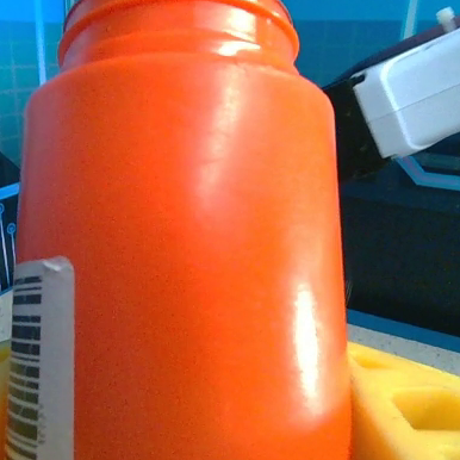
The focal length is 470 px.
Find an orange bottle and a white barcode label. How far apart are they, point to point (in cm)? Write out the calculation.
Orange bottle: pixel (180, 151), depth ≈ 5.7 cm
White barcode label: pixel (39, 397), depth ≈ 5.8 cm
Offset across the image ≈ 3.5 cm
Depth offset = 5.8 − 5.7 = 0.1 cm
Total distance = √(offset across the image² + depth offset²) = √(3.5² + 0.1²) = 3.5 cm
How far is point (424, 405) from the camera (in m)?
0.070
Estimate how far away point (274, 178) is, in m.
0.060
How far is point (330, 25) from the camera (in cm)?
61.6
